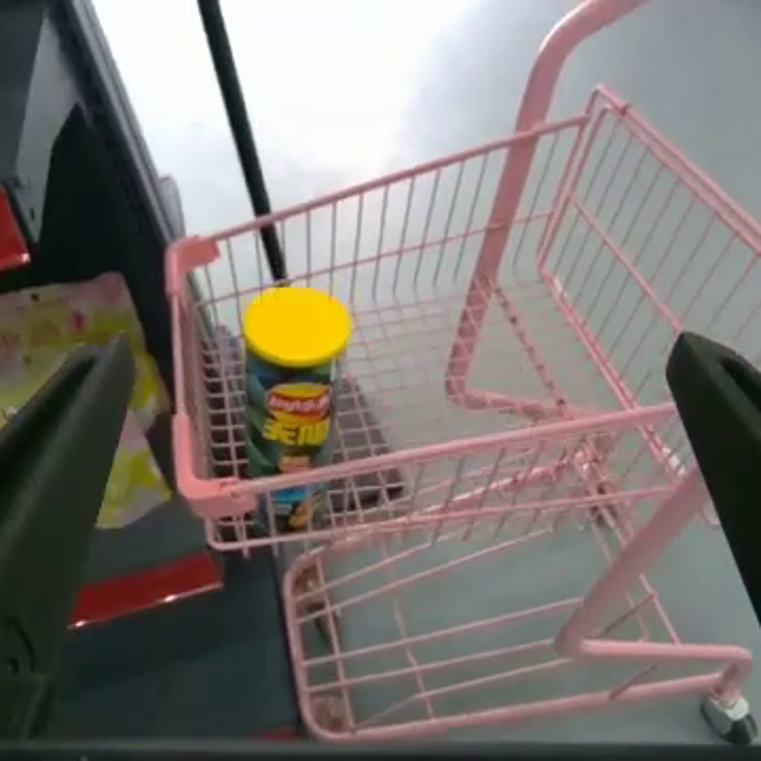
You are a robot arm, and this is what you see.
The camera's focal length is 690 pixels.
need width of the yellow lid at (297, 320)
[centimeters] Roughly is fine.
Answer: 7
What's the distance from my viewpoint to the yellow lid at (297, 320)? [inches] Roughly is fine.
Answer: 17
